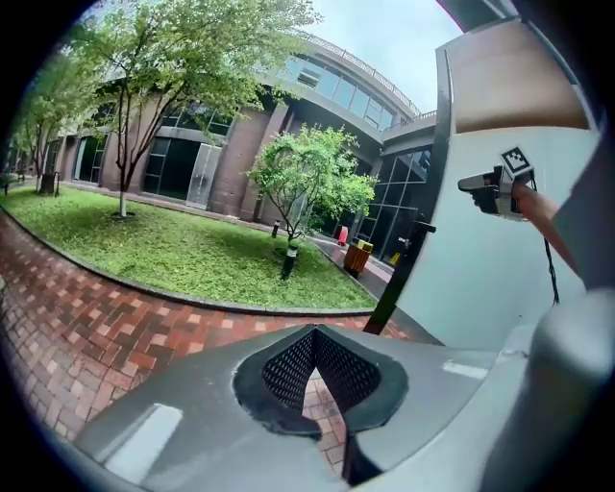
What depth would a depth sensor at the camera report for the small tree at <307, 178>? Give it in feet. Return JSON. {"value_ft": 7.3}
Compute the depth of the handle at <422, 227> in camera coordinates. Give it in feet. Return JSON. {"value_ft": 1.6}
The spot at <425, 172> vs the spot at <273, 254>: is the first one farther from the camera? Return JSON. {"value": true}
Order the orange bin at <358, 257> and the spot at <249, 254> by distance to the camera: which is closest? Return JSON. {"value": "spot at <249, 254>"}
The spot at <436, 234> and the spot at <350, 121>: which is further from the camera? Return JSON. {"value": "spot at <350, 121>"}
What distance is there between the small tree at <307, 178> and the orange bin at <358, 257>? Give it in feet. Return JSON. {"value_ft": 6.2}
